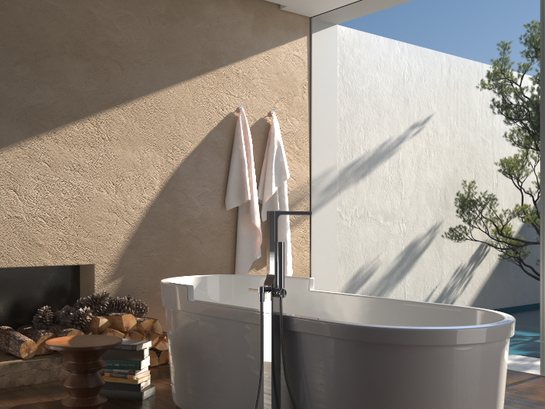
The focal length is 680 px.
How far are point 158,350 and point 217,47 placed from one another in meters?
2.58

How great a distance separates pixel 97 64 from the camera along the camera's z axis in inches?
200

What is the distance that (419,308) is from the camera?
3.42 meters

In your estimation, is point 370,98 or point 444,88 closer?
point 370,98

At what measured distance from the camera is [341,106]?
6.76 meters

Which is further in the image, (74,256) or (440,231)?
(440,231)

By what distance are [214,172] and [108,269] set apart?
1.26m

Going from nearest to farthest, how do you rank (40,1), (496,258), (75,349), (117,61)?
1. (75,349)
2. (40,1)
3. (117,61)
4. (496,258)

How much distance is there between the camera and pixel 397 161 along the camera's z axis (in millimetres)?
7301

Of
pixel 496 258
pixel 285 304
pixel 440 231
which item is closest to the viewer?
pixel 285 304

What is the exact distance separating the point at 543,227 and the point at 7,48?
152 inches

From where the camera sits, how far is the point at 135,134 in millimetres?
5261

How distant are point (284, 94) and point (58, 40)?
7.12ft

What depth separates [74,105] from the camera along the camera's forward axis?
16.2ft

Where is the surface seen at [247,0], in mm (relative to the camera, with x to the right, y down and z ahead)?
(-224, -1787, 6017)

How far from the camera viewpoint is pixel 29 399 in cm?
393

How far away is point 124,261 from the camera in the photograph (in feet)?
17.0

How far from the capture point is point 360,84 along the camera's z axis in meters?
6.95

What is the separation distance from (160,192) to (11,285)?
1.33m

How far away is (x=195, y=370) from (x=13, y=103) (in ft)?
7.82

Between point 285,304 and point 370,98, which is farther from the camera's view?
point 370,98

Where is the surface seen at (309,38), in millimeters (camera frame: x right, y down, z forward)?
(347, -1565, 6500)

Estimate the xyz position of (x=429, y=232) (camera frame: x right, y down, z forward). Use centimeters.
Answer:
(175, 32, 764)
